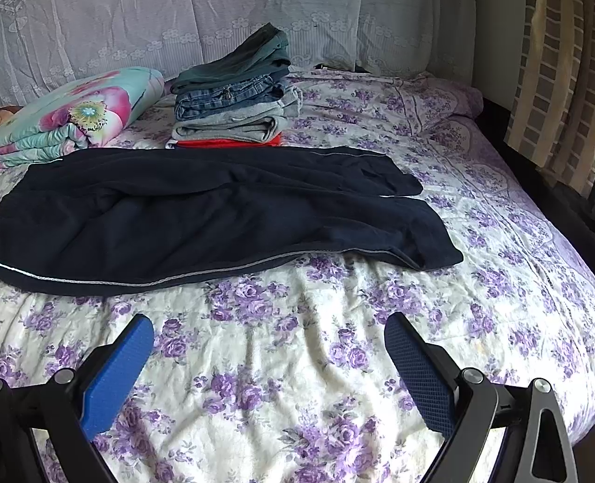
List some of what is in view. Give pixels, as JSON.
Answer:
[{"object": "curtain", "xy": [558, 58]}]

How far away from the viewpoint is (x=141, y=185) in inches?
13.52

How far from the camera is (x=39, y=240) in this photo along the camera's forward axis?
0.846 ft

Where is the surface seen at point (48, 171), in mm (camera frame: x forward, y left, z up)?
(350, 430, 122)

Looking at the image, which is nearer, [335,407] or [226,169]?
[335,407]

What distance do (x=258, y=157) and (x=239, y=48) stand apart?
10.98 inches

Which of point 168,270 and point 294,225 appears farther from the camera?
point 294,225

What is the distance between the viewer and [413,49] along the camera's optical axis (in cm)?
67.3

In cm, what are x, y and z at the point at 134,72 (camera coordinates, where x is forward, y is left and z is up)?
(60.3, 44.1, 47.3)

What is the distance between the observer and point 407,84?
27.42 inches

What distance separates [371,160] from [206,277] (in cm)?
39.3

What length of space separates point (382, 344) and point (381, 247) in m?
0.118

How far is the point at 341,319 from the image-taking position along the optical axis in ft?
0.851

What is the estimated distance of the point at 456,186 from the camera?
1.685ft

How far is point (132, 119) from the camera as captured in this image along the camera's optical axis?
1.882 feet

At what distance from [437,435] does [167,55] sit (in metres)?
0.998

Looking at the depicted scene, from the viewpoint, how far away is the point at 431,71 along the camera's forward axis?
2.386 feet
